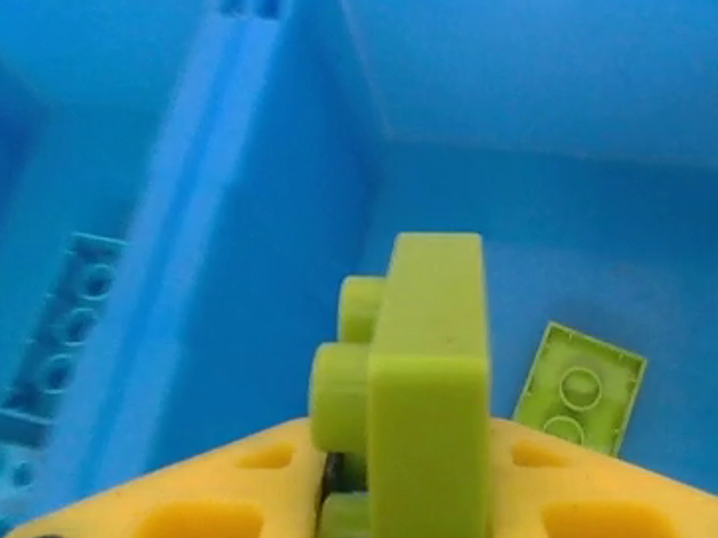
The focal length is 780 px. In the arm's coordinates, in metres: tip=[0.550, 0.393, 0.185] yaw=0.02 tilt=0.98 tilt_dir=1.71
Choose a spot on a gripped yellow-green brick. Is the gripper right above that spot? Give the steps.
Gripped yellow-green brick: at (424, 426)
Where the gripper would land: (404, 452)
Gap right in the picture ≈ 0.008 m
Gap up in the picture ≈ -0.003 m
Picture right, in the arm's axes = (cos(yaw), sin(yaw)) = (cos(0.02), sin(0.02)) = (1.000, 0.020)
Picture up, in the arm's axes = (-sin(yaw), cos(yaw)) = (-0.020, 1.000)
Move = gap right · picture right + gap up · picture up = 0.008 · (1.000, 0.020) + (-0.003) · (-0.020, 1.000) = (0.008, -0.003) m
Target = tip + move = (0.550, 0.393) + (0.008, -0.003) = (0.558, 0.390) m
Distance to move = √(0.008² + (-0.003)²) = 0.009 m
Lined up (within 0.02 m)? 0.009 < 0.02, so yes
